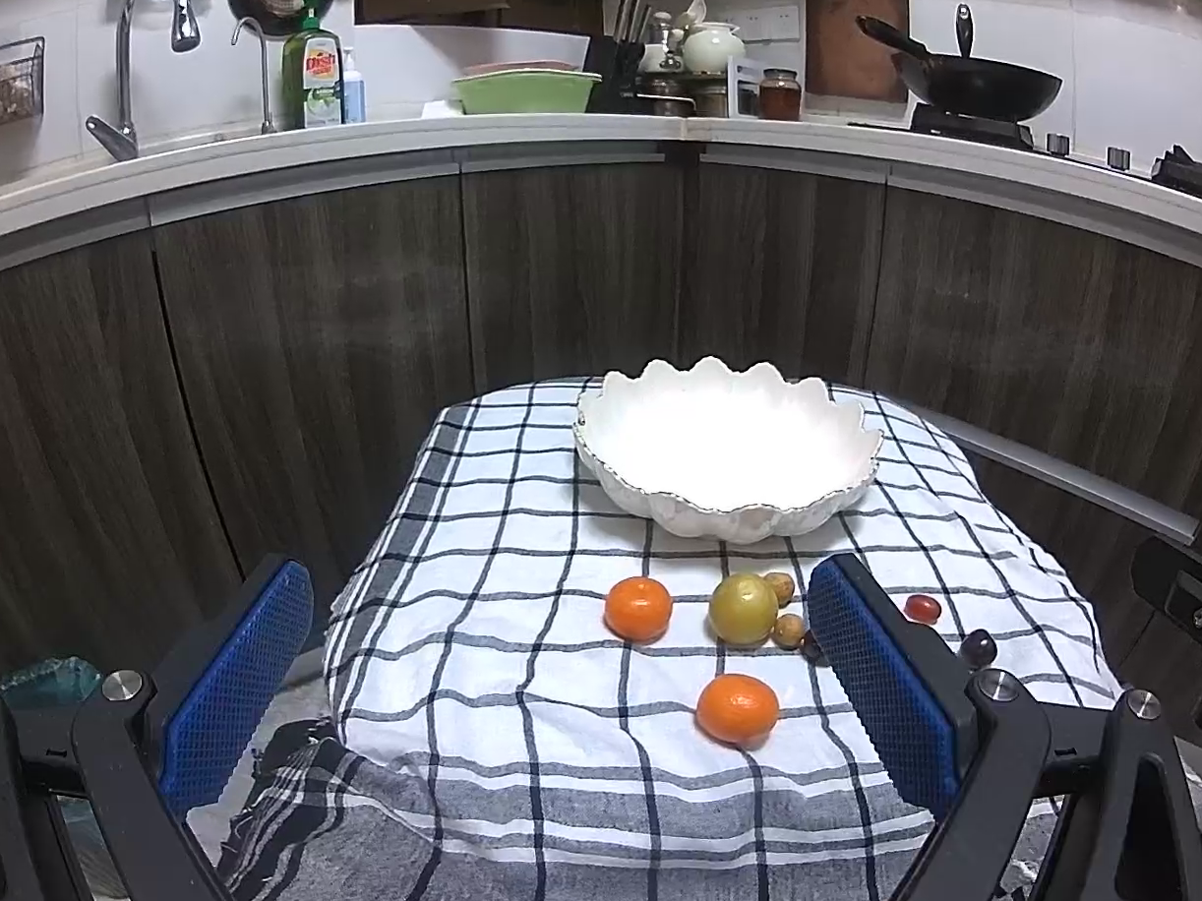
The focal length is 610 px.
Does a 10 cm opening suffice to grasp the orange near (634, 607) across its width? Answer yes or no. yes
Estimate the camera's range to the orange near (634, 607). Maybe 36.9 cm.
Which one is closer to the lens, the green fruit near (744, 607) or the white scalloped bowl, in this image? Going with the green fruit.
